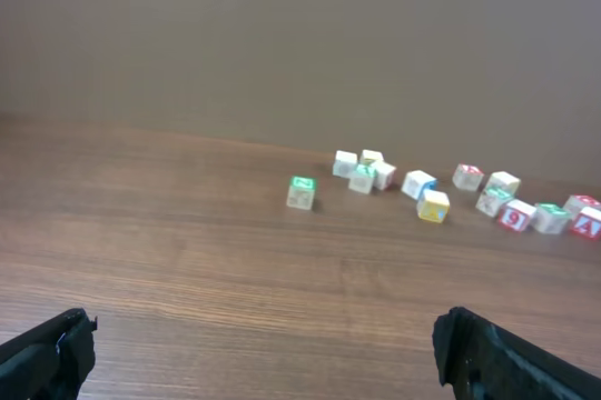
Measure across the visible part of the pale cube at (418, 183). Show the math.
Physical span ≈ 4.0 cm
Edge pixels: (412, 196), (425, 172)
Apparent span = √((425 - 412)² + (196 - 172)²) = 27 px
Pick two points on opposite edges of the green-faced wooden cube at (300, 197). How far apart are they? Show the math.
Physical span ≈ 3.9 cm
Edge pixels: (298, 208), (304, 178)
Apparent span = √((304 - 298)² + (208 - 178)²) = 31 px
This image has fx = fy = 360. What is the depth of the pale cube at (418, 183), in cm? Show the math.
Depth = focal length · physical span / apparent span = 360 · 4.0 / 27 = 53.3 cm
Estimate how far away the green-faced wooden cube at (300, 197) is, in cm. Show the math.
Depth = focal length · physical span / apparent span = 360 · 3.9 / 31 = 45.3 cm
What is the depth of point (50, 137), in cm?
54.1
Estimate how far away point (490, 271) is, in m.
0.393
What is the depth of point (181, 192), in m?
0.453
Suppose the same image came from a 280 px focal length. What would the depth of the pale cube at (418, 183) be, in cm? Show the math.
Depth = focal length · physical span / apparent span = 280 · 4.0 / 27 = 41.5 cm
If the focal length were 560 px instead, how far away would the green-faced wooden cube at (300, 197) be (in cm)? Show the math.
Depth = focal length · physical span / apparent span = 560 · 3.9 / 31 = 70.5 cm
